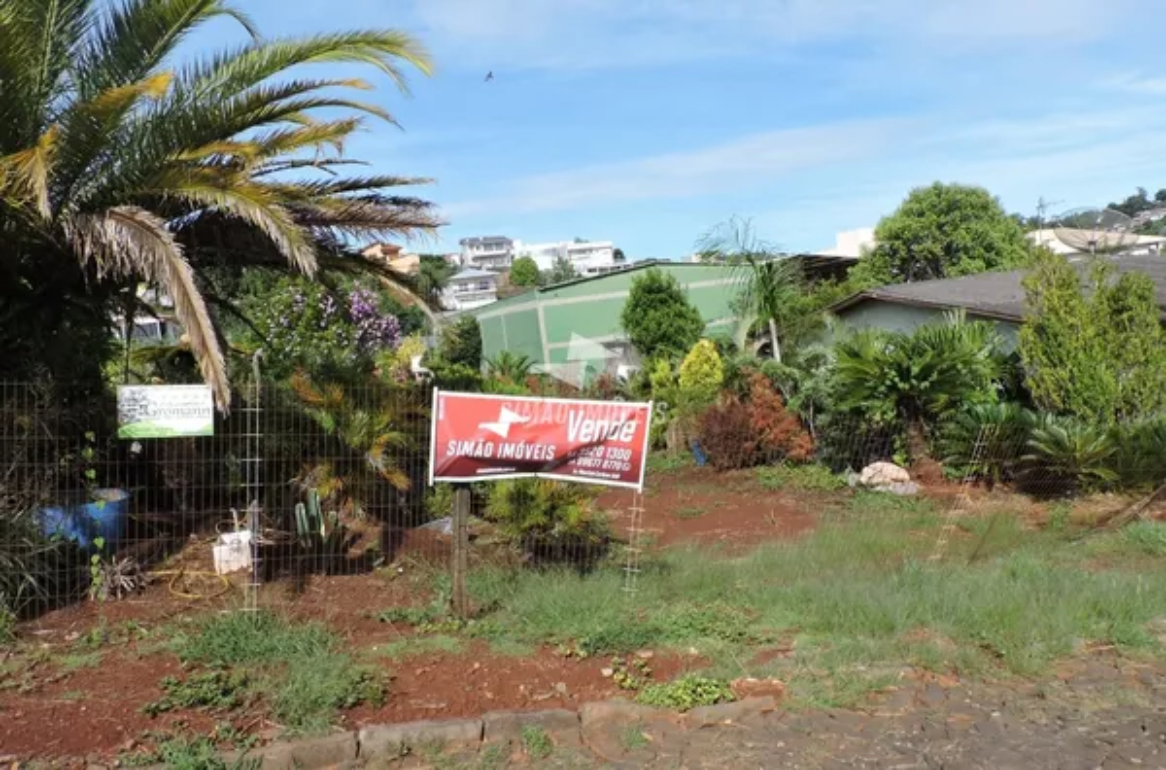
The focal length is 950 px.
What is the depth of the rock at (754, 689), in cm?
542.2
